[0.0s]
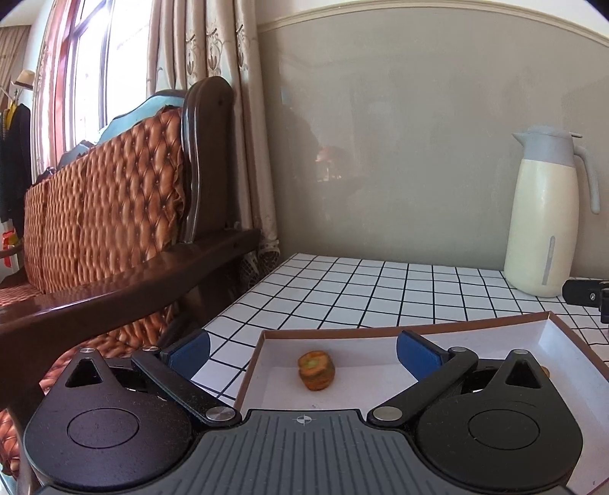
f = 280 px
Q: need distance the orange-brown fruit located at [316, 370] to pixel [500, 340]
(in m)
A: 0.206
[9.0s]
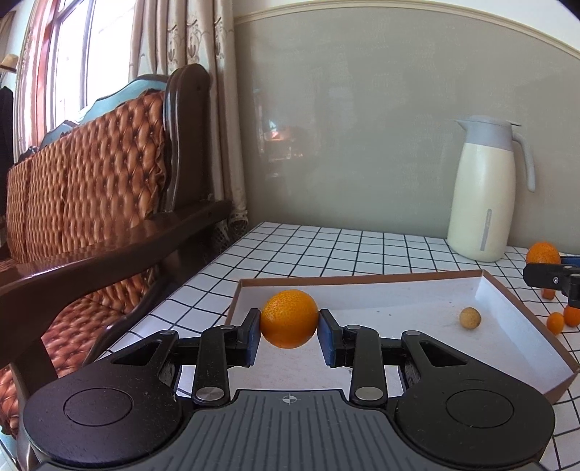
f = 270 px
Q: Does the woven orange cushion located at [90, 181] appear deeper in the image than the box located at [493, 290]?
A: yes
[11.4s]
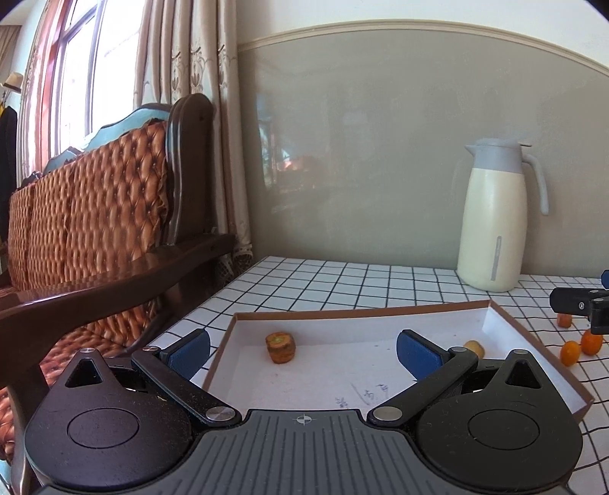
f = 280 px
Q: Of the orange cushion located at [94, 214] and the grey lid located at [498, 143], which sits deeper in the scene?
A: orange cushion
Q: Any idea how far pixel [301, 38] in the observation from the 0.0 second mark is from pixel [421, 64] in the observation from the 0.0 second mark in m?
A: 0.273
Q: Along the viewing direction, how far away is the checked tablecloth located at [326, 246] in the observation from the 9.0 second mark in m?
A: 0.529
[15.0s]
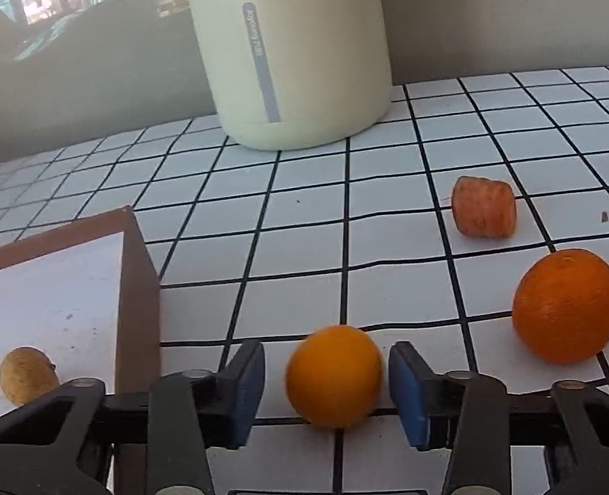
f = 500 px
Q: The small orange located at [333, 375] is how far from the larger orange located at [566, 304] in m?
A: 0.078
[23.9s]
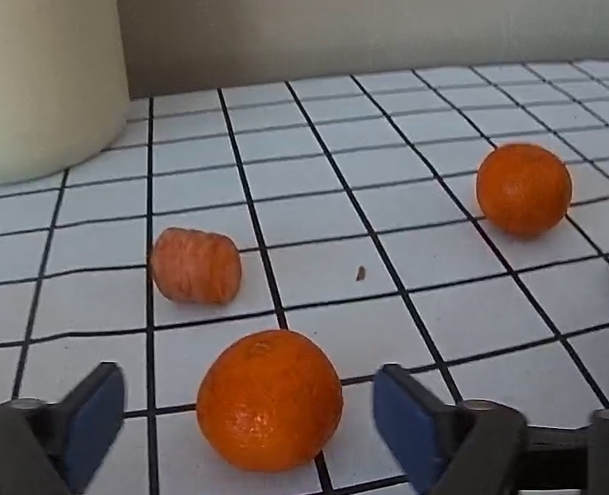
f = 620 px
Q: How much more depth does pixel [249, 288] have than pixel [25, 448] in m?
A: 0.161
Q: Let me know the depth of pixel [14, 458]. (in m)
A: 0.077
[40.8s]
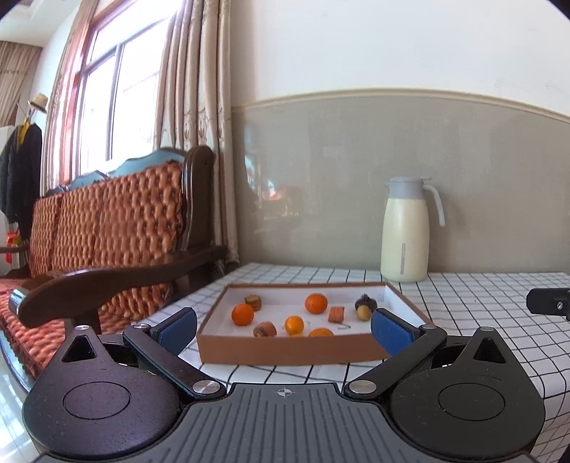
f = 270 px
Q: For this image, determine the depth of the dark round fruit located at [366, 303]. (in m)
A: 0.488
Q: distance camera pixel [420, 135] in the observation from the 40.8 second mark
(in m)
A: 0.703
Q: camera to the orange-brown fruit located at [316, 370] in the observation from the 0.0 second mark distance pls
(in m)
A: 0.247
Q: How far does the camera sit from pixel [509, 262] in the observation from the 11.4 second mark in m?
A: 0.417
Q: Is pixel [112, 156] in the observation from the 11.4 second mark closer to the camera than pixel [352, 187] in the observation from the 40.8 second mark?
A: yes
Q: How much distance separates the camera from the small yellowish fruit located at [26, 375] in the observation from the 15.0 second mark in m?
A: 0.178
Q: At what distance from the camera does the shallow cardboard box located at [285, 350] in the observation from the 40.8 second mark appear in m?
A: 0.338
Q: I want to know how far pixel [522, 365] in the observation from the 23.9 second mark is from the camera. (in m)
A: 0.202
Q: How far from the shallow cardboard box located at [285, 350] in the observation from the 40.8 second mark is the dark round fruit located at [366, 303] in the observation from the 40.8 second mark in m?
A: 0.218
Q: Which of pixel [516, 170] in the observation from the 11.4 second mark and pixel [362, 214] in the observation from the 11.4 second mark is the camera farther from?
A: pixel [362, 214] in the observation from the 11.4 second mark
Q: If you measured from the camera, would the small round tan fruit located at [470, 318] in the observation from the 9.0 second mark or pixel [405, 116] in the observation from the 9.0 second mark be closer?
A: small round tan fruit located at [470, 318] in the observation from the 9.0 second mark
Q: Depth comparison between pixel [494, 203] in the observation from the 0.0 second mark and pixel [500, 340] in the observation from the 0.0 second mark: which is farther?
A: pixel [494, 203] in the observation from the 0.0 second mark
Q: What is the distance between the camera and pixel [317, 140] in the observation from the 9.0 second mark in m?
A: 0.600
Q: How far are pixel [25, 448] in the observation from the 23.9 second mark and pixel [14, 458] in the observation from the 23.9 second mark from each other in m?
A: 0.004
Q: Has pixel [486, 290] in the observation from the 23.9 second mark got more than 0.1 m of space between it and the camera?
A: yes
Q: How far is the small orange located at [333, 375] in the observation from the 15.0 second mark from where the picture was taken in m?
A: 0.143
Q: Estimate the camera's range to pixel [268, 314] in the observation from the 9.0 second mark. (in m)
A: 0.141
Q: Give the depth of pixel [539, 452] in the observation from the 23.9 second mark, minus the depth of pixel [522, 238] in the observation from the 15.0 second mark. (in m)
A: -0.136
